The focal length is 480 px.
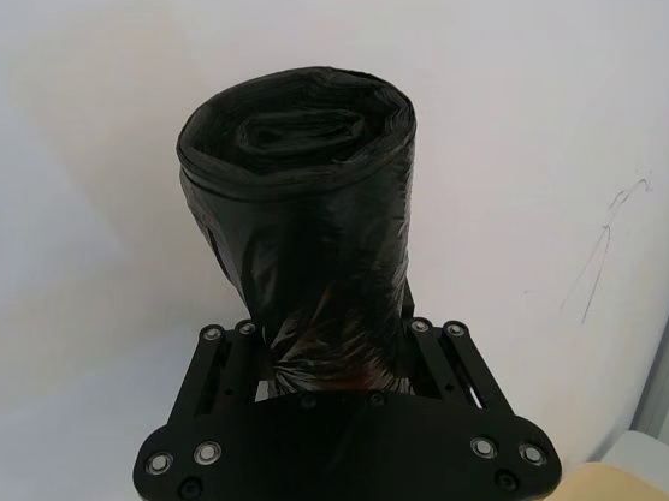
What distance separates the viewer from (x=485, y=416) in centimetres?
11.4

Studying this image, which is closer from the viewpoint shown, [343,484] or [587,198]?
[343,484]

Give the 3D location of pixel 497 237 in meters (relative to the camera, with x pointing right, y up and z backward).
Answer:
(0.105, 0.009, -0.310)

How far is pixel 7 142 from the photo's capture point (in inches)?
4.86

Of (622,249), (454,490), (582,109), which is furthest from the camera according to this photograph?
(622,249)

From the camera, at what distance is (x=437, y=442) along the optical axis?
0.107 m

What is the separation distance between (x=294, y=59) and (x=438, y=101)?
0.087 meters

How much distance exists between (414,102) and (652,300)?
1.814ft

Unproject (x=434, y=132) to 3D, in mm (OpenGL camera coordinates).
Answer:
(50, 59, -236)

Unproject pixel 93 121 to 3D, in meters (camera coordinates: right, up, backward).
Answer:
(-0.071, 0.038, -0.135)

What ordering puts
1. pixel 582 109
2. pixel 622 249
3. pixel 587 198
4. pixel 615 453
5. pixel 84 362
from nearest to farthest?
pixel 84 362 < pixel 582 109 < pixel 587 198 < pixel 622 249 < pixel 615 453

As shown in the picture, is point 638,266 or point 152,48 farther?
point 638,266

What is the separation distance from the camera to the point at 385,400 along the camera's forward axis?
11.8 cm

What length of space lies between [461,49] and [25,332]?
0.216m

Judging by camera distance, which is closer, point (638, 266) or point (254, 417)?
point (254, 417)

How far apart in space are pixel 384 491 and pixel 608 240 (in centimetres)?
42.5

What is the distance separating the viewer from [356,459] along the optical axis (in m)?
0.102

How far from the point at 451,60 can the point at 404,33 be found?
36 mm

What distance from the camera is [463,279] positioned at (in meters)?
0.297

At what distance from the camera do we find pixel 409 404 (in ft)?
0.384

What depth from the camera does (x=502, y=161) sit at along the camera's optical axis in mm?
283

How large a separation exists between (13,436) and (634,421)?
90.4 centimetres

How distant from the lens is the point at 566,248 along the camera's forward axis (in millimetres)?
386
